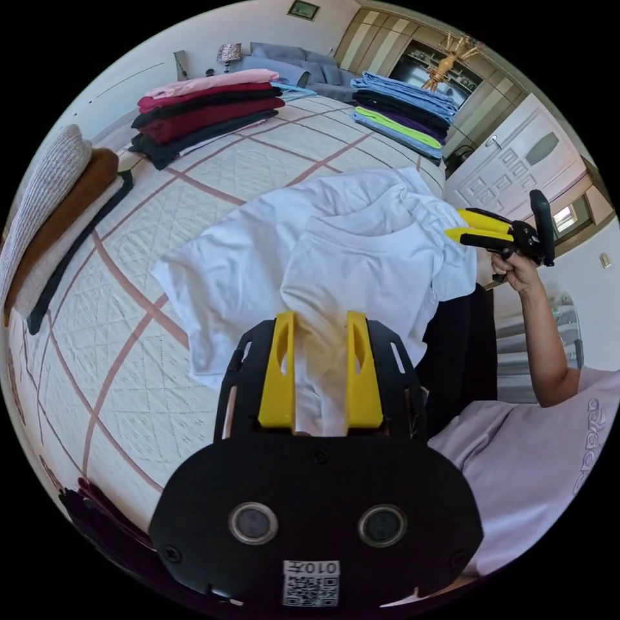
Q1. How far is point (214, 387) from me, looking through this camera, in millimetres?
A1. ~153 millimetres

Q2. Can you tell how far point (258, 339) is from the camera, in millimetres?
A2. ~99 millimetres

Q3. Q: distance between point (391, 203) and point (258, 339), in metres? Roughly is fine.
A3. ~0.34 metres

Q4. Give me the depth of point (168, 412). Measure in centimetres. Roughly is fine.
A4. ~14 centimetres

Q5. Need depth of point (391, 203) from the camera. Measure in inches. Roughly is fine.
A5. ~11 inches

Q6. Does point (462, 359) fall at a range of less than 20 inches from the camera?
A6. Yes

